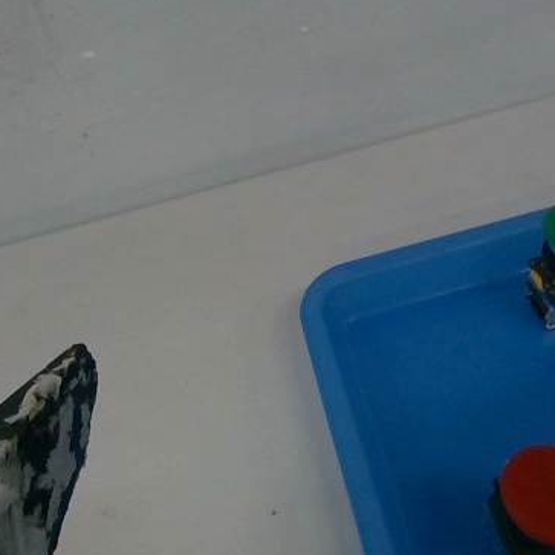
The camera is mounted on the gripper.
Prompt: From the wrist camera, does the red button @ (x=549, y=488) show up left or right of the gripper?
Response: right

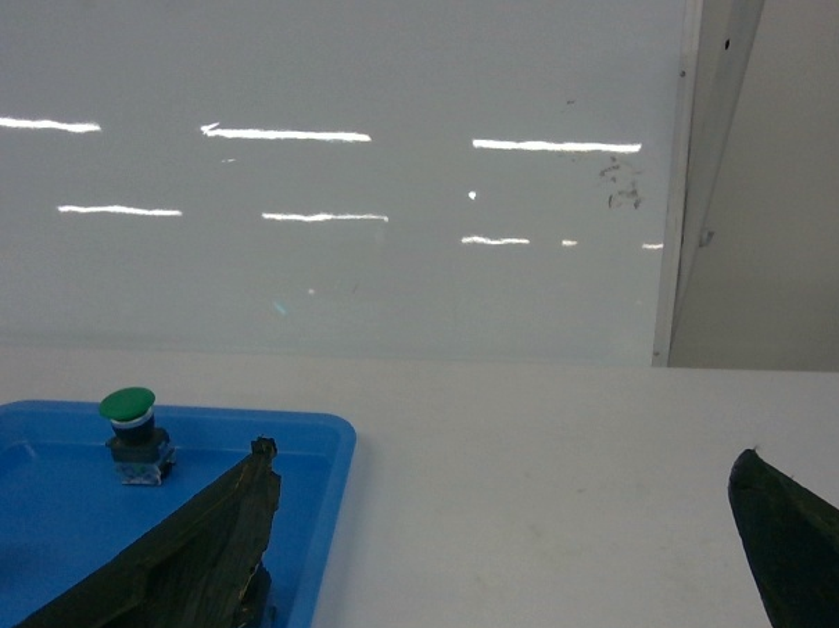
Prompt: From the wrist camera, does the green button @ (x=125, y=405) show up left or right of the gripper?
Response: left

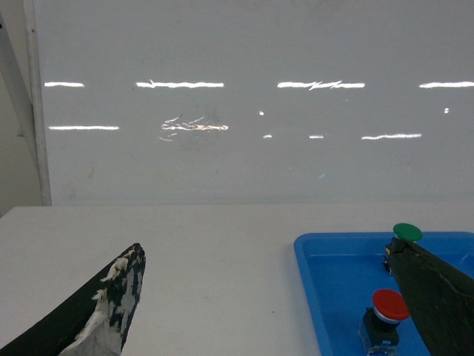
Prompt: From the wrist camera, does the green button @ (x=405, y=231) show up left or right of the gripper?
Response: right

